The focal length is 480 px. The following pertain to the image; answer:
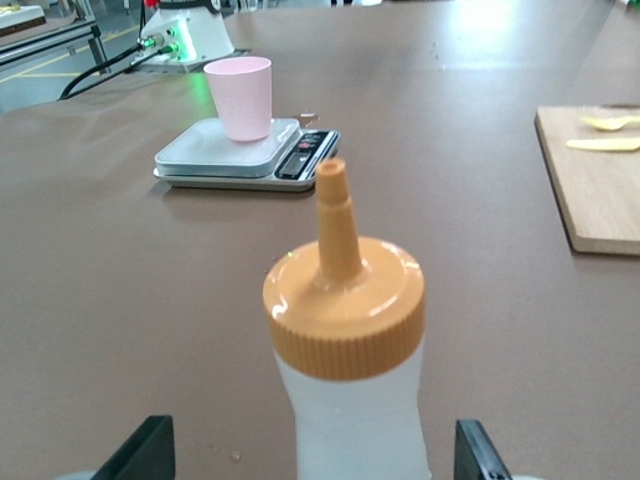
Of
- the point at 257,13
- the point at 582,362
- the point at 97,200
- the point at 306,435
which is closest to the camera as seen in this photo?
the point at 306,435

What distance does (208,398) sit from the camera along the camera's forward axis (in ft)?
1.056

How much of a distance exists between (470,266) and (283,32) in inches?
43.71

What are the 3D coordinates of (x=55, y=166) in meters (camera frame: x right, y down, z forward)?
(-0.362, -0.100, 0.680)

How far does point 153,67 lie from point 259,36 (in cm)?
34.8

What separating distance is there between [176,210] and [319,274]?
1.410ft

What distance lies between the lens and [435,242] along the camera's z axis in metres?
0.445

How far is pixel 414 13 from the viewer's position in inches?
55.91

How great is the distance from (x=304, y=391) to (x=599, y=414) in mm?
221

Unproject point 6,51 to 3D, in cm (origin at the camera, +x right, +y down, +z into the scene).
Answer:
(-95.8, -57.8, 154.3)

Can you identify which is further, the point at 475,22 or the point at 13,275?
the point at 475,22

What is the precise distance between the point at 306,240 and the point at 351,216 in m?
0.326

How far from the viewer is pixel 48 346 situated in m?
0.382

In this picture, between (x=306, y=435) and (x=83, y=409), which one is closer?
(x=306, y=435)

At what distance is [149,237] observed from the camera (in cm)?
50.2

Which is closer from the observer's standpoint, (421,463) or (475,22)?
(421,463)

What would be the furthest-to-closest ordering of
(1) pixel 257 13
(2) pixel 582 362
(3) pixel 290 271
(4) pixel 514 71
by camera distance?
(1) pixel 257 13, (4) pixel 514 71, (2) pixel 582 362, (3) pixel 290 271

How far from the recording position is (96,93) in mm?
973

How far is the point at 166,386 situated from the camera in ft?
1.097

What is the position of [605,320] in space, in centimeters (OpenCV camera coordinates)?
(21.2, 6.0, 33.9)

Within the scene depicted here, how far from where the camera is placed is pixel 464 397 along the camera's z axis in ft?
0.982

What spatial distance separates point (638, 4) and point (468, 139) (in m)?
1.048

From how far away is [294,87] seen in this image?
2.912 ft
